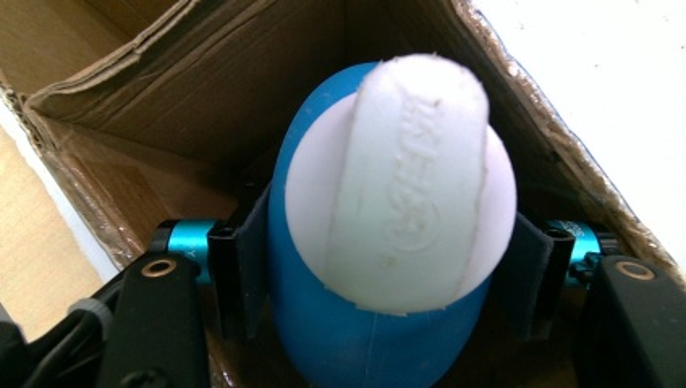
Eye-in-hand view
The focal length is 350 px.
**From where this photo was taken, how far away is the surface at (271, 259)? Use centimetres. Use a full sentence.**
The surface at (271, 259) lies at roughly 8.9 centimetres from the camera.

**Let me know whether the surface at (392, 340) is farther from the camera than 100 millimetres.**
nope

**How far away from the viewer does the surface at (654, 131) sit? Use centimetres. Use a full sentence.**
In camera coordinates, the surface at (654, 131) has a depth of 23.8 centimetres.

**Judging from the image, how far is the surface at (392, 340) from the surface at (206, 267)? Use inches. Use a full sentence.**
The distance of the surface at (392, 340) from the surface at (206, 267) is about 1.8 inches.

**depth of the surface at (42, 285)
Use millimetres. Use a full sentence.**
Along the camera's viewing axis, the surface at (42, 285) is 247 millimetres out.

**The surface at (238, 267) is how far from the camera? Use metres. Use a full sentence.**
Along the camera's viewing axis, the surface at (238, 267) is 0.077 metres out.

